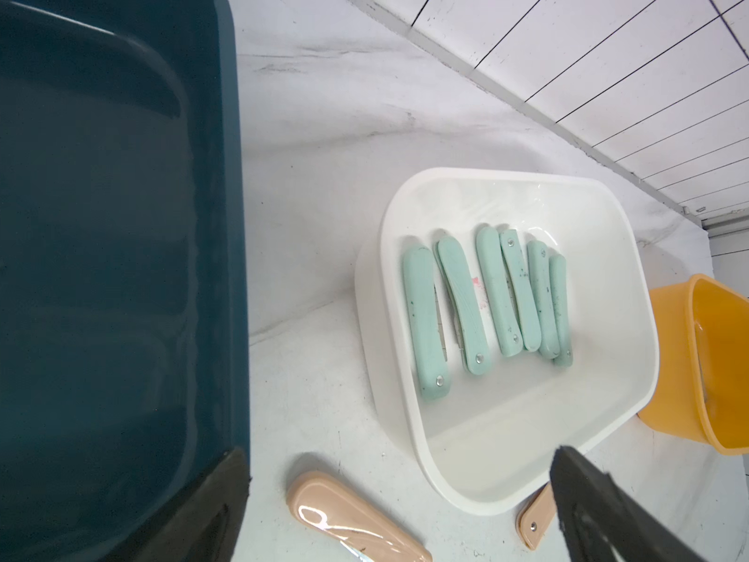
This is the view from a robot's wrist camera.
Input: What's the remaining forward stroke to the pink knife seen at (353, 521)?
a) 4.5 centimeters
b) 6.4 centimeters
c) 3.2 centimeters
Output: c
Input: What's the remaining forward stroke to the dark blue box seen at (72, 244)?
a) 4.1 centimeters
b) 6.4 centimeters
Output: b
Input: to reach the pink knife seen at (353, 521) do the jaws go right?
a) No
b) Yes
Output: a
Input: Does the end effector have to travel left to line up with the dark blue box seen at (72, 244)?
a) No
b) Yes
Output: b
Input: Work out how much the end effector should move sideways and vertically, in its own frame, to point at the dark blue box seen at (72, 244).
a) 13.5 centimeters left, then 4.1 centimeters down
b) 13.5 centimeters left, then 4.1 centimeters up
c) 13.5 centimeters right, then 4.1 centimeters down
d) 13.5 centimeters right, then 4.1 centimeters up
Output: b
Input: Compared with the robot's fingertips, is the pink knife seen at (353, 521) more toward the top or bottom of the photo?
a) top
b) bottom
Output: b
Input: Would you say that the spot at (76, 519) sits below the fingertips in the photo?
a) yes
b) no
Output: a
